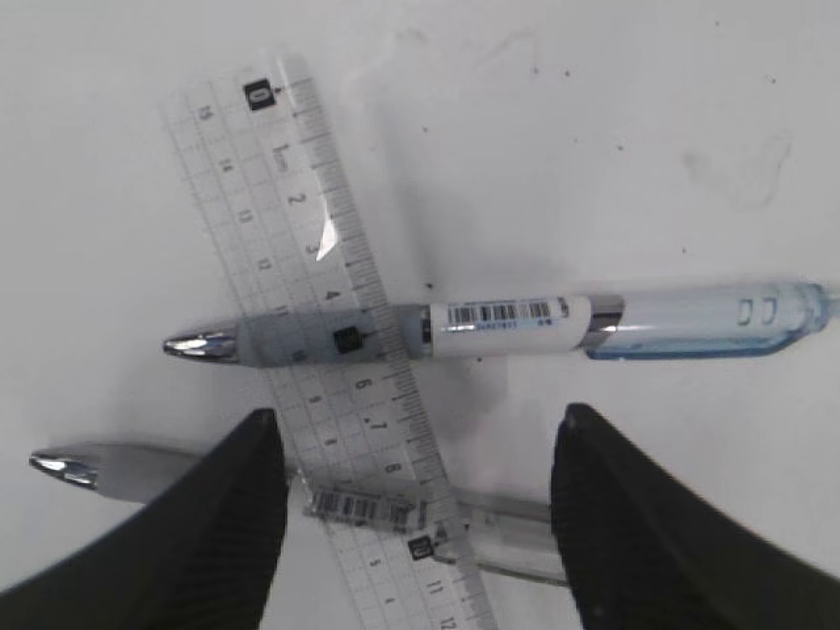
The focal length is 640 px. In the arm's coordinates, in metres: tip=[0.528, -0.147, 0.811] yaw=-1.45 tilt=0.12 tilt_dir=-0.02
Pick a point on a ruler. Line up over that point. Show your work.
Ruler: at (316, 302)
Spot straight below the gripper: (413, 386)
Gap right in the image ≈ -0.020 m
Gap up in the image ≈ 0.019 m
Image right, in the arm's axes = (cos(yaw), sin(yaw)) = (cos(-1.45), sin(-1.45)) = (0.121, -0.993)
Image up, in the arm's axes = (-sin(yaw), cos(yaw)) = (0.993, 0.121)
Move = gap right × image right + gap up × image up = -0.020 × (0.121, -0.993) + 0.019 × (0.993, 0.121) = (0.016, 0.022) m
New position = tip + move = (0.528, -0.147) + (0.016, 0.022) = (0.544, -0.125) m
Length of the move = √(0.016² + 0.022²) = 0.027 m
Already lined up (within 0.02 m)? 0.027 ≥ 0.02, so no
